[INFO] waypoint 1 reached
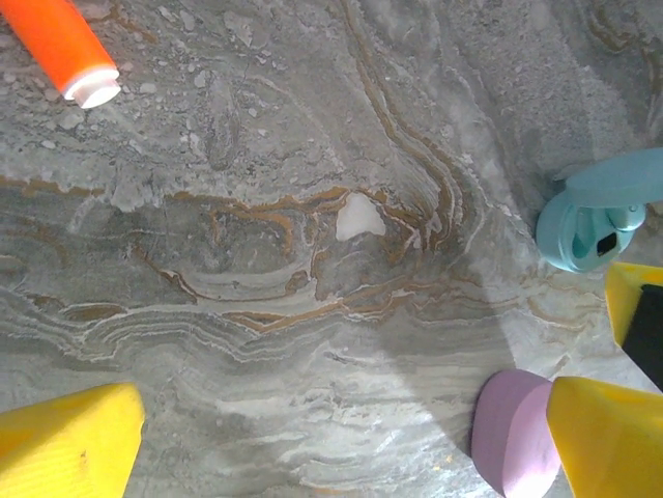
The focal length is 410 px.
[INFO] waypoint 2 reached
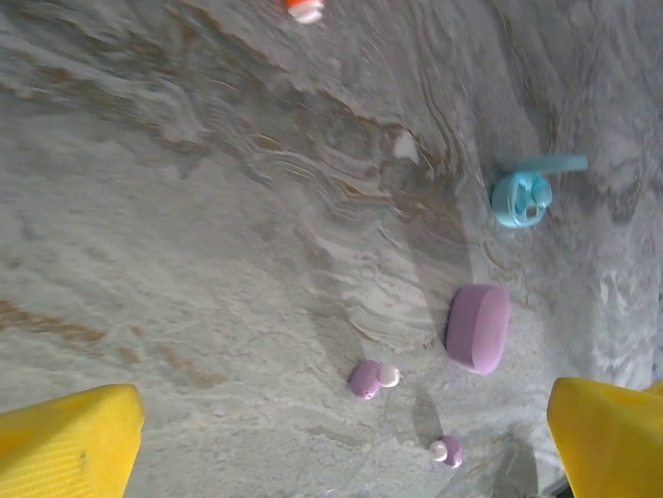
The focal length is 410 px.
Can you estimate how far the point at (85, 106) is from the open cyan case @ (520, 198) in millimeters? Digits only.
277
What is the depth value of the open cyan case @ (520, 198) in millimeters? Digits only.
302
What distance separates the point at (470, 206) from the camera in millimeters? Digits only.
289
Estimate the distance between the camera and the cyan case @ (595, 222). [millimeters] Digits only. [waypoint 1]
192
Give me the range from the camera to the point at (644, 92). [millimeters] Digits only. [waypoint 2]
514
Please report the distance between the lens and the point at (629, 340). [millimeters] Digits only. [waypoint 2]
532
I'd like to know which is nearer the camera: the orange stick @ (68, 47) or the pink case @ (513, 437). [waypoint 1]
orange stick
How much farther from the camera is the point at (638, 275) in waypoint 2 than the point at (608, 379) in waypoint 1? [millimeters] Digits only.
297
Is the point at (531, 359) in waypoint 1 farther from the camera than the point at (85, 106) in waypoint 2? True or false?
True.
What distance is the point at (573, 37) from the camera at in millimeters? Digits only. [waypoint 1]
192
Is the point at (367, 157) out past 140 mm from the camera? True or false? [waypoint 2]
True.
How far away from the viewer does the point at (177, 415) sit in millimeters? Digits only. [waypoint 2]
168
